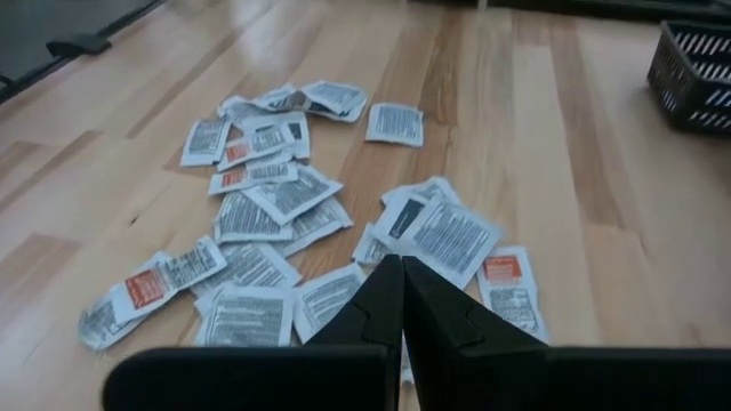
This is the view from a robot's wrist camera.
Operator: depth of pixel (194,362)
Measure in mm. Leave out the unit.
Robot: 35
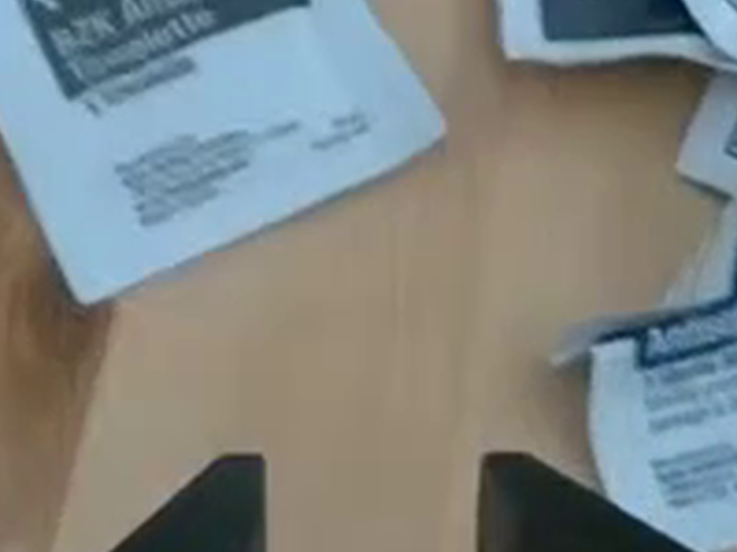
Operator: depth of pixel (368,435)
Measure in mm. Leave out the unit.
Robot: 143
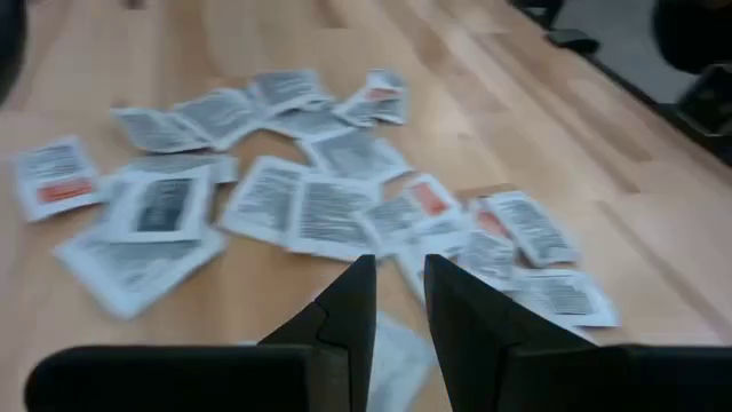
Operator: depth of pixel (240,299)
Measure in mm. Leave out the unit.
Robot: 161
